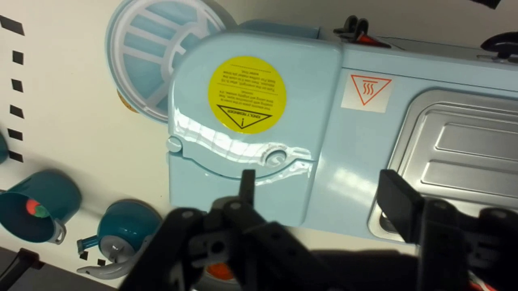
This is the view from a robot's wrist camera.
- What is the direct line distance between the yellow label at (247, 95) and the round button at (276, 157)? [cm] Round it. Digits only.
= 6
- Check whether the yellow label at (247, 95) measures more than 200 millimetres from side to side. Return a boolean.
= false
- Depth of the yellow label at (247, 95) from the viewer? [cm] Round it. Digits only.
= 24
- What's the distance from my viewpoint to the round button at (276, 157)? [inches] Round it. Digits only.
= 10
